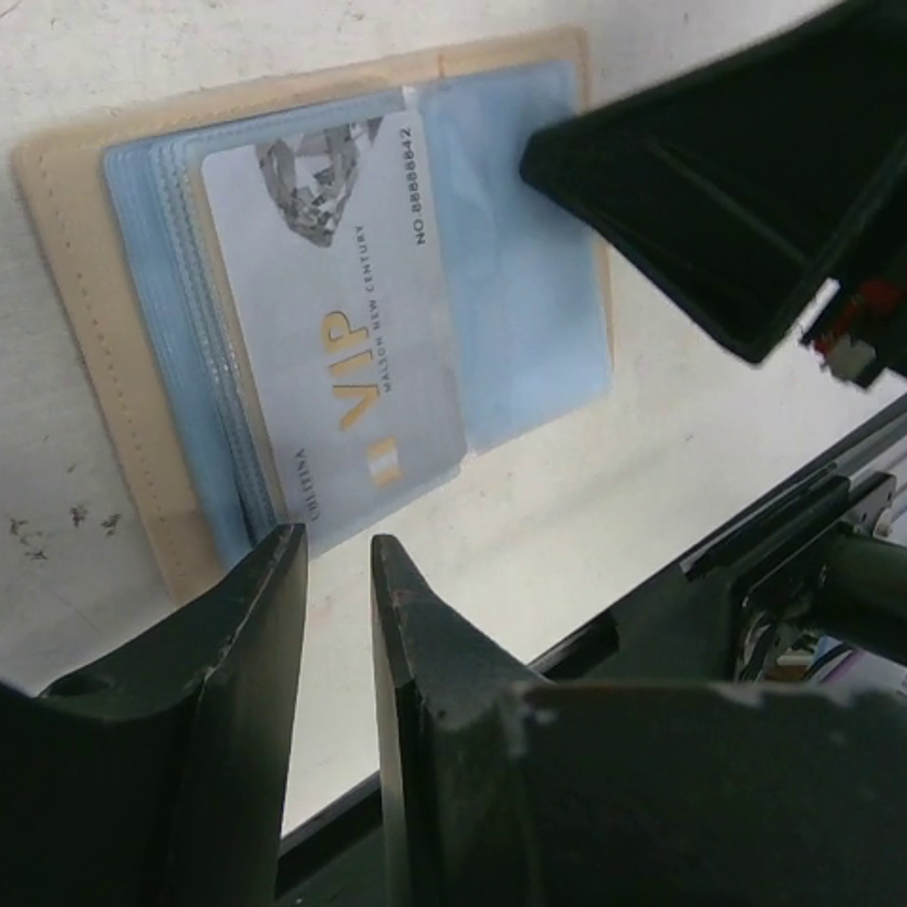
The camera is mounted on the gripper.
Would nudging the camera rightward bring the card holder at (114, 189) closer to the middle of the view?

no

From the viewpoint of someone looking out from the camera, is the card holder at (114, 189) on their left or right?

left

